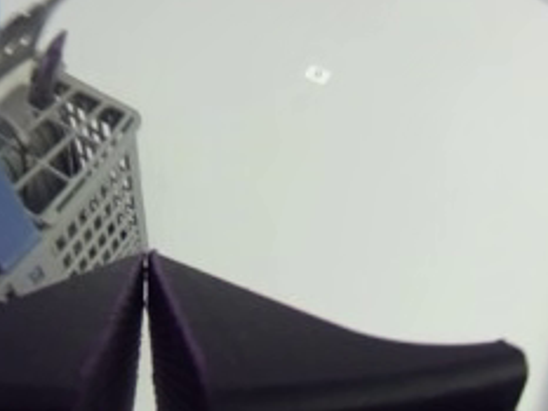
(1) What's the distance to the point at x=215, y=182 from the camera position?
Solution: Roughly 33.7 centimetres from the viewpoint.
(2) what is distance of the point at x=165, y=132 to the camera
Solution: That's 35.3 centimetres.
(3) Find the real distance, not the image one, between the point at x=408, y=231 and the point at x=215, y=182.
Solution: 12.7 centimetres or so.
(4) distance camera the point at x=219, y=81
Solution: Roughly 38.5 centimetres from the viewpoint.
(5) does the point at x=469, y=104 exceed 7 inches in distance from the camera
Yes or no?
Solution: yes
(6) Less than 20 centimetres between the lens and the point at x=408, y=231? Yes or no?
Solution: no
